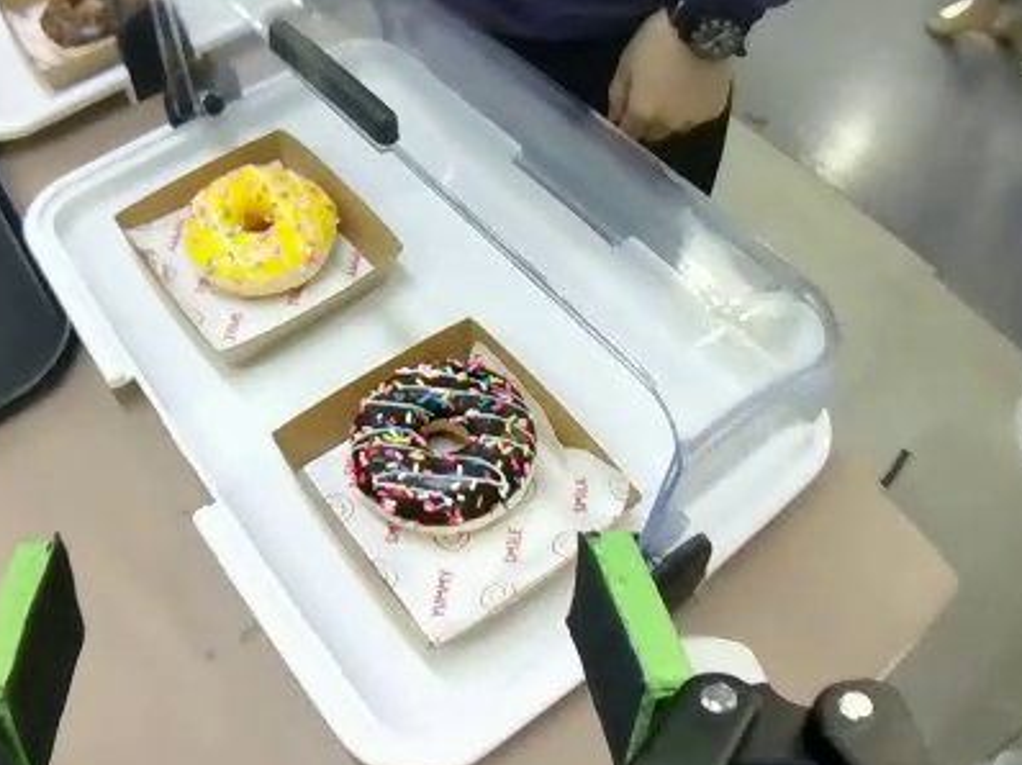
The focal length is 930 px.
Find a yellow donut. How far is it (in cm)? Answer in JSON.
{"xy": [260, 229], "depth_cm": 58.8}
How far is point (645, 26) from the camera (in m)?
0.722
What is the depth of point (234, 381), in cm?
52.4
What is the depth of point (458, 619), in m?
0.420
